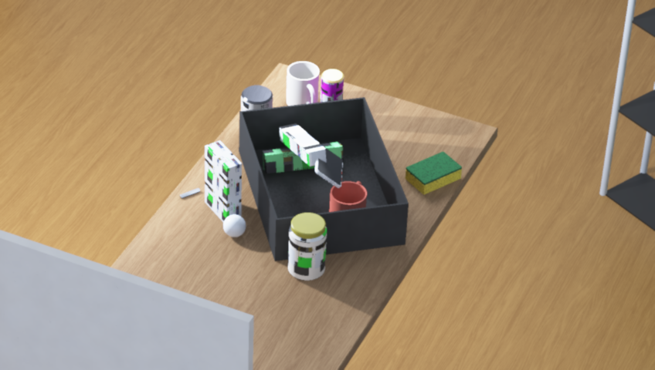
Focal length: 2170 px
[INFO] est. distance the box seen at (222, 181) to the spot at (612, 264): 1.78 m
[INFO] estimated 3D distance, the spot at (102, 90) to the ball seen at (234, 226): 2.07 m
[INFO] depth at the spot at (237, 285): 4.73 m
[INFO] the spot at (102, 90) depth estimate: 6.80 m
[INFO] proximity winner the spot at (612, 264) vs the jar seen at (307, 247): The jar seen at (307, 247)
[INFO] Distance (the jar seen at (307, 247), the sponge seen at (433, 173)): 0.46 m
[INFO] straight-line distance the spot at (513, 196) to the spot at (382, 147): 1.58 m
